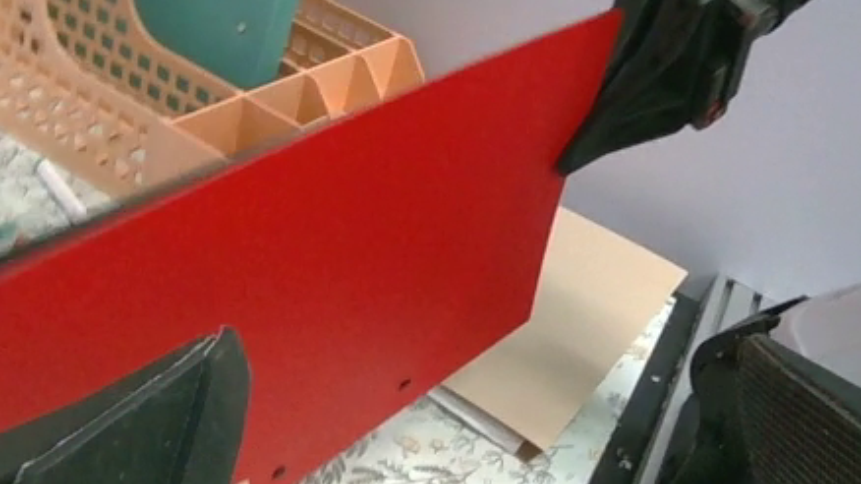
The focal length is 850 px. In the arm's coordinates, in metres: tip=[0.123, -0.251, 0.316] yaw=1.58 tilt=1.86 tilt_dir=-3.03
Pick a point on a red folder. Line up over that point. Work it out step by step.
Red folder: at (352, 246)
Where the gripper would land: below the image
Offset right in the image ≈ -0.025 m
Offset up in the image ≈ 0.186 m
Image right, in the arm's axes = (cos(yaw), sin(yaw)) = (cos(1.58), sin(1.58)) = (-0.009, 1.000)
Image up, in the arm's axes = (-sin(yaw), cos(yaw)) = (-1.000, -0.009)
Move = offset right · image right + offset up · image up = -0.025 · (-0.009, 1.000) + 0.186 · (-1.000, -0.009) = (-0.186, -0.027) m
Goal = tip + move = (0.123, -0.251) + (-0.186, -0.027) = (-0.063, -0.278) m
Length of the move = √((-0.186)² + (-0.027)²) = 0.188 m
Lined up before moving (within 0.02 m)? 0.188 ≥ 0.02, so no
